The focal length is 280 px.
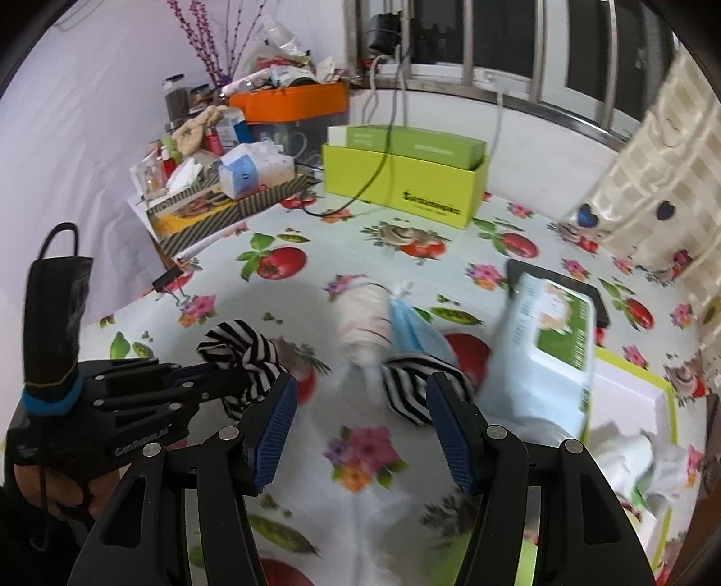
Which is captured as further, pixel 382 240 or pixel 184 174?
pixel 184 174

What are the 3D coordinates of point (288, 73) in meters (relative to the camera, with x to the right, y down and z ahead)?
(-0.152, -0.496, 0.421)

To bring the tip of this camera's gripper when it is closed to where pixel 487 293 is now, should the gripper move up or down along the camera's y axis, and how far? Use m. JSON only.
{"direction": "up", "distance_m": 0.051}

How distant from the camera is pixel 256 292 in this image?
30.7cm

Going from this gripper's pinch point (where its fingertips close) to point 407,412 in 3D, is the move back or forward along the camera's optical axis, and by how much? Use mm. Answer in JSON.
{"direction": "forward", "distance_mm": 55}

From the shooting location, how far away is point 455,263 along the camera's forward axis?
336mm

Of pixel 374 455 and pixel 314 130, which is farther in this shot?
pixel 314 130

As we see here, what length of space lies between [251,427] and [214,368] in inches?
4.68

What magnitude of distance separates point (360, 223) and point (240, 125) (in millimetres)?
440

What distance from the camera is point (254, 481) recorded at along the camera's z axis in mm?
62

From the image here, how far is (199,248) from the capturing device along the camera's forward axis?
0.388m

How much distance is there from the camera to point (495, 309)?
11.04 inches

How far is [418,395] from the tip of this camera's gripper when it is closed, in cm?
6.8

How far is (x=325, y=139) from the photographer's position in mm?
591

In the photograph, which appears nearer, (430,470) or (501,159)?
(430,470)

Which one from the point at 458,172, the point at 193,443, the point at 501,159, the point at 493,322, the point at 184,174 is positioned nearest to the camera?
the point at 193,443

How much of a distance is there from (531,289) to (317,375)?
0.203 m

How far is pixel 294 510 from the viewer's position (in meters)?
0.153

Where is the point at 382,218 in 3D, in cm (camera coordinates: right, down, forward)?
(3.6, -13.7, 41.6)

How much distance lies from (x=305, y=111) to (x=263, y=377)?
0.543 m

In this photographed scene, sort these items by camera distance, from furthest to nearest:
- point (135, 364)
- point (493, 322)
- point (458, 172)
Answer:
point (458, 172) > point (493, 322) > point (135, 364)

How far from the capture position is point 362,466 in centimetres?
17.8

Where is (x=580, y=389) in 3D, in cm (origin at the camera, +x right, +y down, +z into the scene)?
(15.7, 5.9, 14.5)

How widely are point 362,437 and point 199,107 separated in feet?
3.436

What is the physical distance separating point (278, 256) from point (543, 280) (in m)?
0.311

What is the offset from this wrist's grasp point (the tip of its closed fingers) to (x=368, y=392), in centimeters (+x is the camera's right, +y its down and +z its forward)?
(0.6, 3.4, 9.2)

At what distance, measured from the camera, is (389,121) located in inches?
20.86
